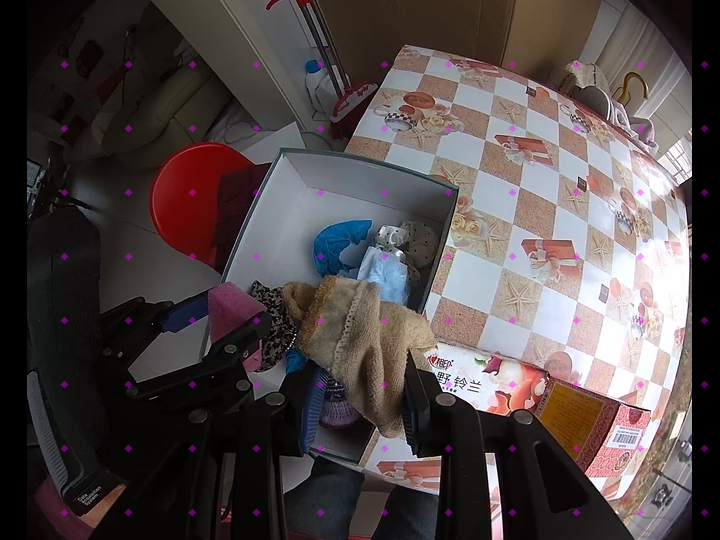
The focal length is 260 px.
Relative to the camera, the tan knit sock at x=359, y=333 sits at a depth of 9.2 cm.
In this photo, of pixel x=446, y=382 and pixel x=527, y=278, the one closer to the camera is pixel x=446, y=382.
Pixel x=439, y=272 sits 31.3 cm from the camera.
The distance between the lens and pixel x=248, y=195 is 65.3 cm.
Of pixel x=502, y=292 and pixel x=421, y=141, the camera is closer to pixel x=502, y=292.
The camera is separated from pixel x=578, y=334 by 26.0 cm.
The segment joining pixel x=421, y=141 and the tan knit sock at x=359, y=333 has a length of 35.0 cm.
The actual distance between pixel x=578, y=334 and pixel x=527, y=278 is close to 11.9 cm.
